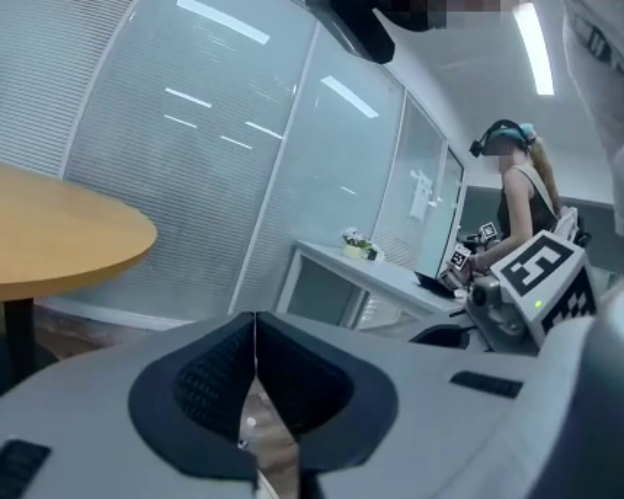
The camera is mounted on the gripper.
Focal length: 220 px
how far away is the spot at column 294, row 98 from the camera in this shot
113.6 centimetres.

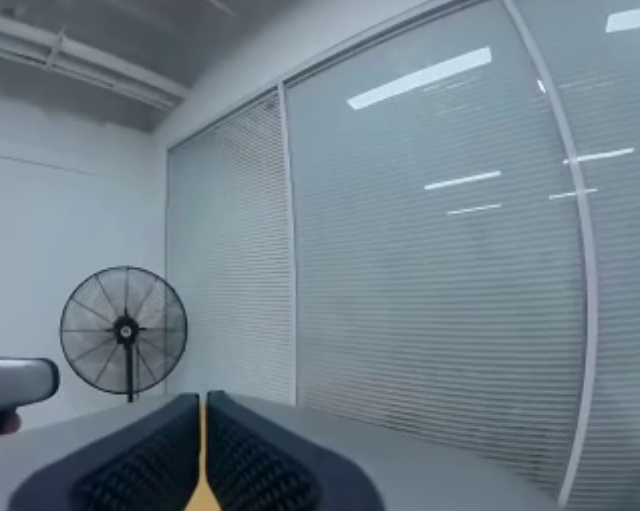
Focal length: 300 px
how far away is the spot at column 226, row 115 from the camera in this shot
165.5 centimetres.

